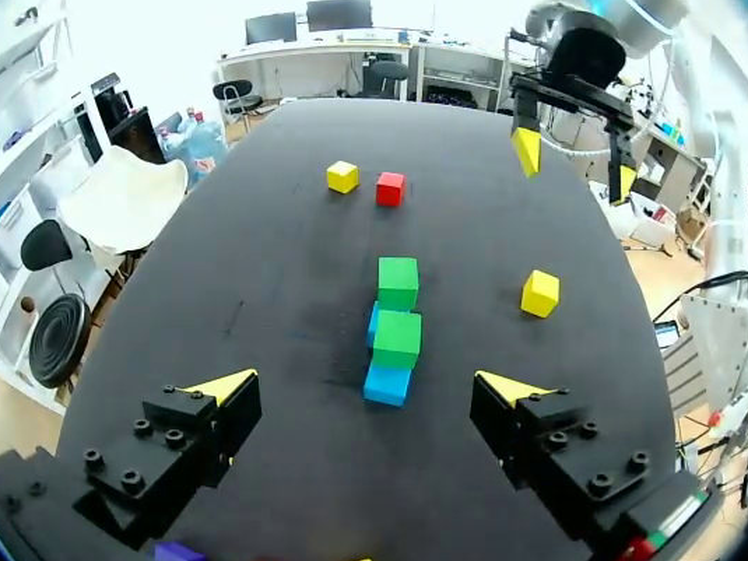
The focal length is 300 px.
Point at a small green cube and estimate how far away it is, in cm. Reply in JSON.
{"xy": [399, 272], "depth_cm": 22.7}
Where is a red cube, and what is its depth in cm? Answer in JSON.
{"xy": [389, 188], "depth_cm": 35.2}
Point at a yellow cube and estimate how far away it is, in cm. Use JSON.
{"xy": [541, 288], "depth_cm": 24.5}
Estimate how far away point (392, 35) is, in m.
1.948
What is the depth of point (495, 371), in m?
0.229
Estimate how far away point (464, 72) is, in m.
2.272
